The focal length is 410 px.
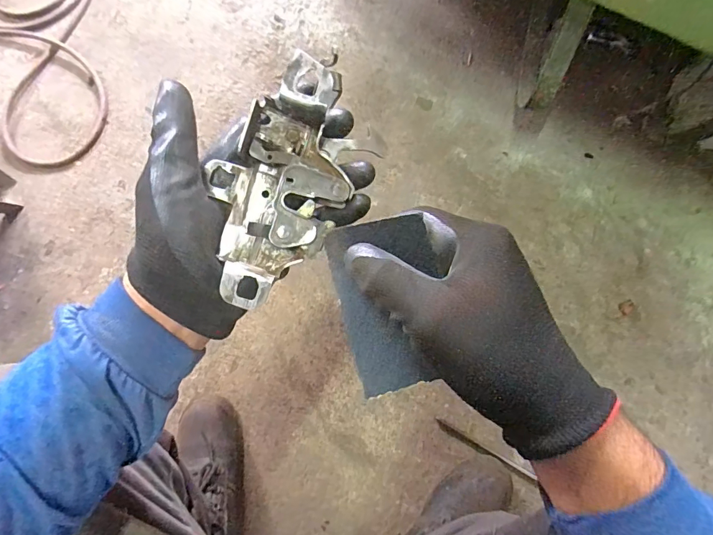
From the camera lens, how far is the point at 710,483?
69.4 centimetres

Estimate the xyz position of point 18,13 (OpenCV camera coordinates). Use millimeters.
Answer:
(-880, -661, 1065)

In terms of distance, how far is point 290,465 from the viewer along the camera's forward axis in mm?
718

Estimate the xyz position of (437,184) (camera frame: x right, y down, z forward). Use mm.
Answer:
(173, -178, 877)

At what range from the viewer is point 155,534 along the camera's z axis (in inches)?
12.80

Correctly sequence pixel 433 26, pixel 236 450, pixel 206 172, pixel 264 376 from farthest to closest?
pixel 433 26 > pixel 264 376 > pixel 236 450 > pixel 206 172

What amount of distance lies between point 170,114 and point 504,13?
1001 millimetres

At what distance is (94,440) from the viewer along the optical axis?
24.3 cm

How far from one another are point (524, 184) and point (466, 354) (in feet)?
2.470

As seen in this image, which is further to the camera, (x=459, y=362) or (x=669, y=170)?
(x=669, y=170)

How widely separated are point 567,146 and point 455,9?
45.0 centimetres

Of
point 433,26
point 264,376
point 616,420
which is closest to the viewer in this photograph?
point 616,420

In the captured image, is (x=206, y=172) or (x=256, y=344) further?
(x=256, y=344)

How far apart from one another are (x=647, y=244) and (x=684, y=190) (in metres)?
0.154

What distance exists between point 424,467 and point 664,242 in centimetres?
64.6

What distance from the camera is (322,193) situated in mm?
266

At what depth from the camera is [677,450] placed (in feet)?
2.353

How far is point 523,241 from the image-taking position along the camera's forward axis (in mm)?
826

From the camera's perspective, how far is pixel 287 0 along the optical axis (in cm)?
104.5

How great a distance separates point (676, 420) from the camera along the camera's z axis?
724mm

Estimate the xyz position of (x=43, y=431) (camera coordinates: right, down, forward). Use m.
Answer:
(-0.175, 0.092, 0.228)

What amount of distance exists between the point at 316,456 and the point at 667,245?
2.596ft
